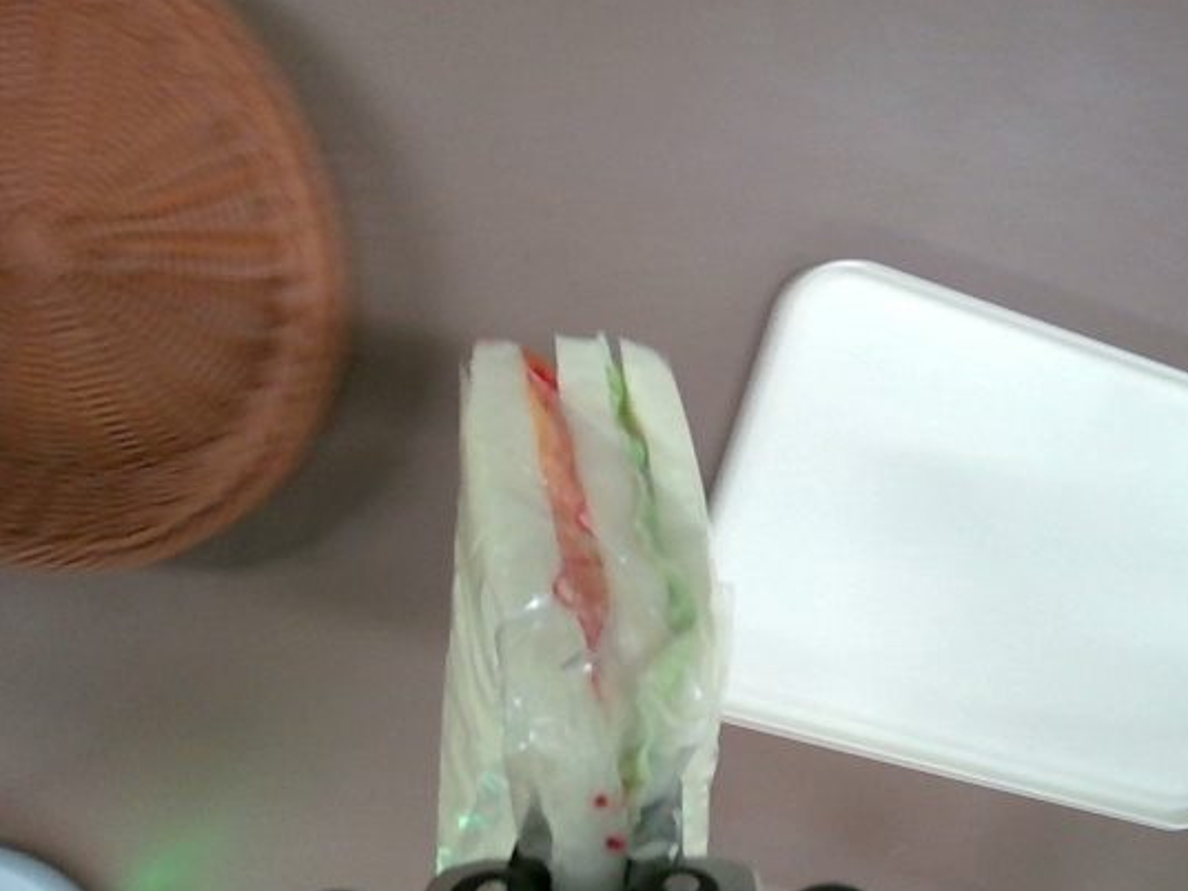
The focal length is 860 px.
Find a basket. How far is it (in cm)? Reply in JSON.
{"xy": [142, 280], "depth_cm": 40.9}
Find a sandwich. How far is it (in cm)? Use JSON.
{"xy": [584, 590], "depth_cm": 14.0}
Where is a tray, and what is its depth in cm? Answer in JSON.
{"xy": [1040, 559], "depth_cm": 49.0}
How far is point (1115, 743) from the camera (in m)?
0.539
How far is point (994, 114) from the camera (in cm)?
40.9
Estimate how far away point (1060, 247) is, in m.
0.432
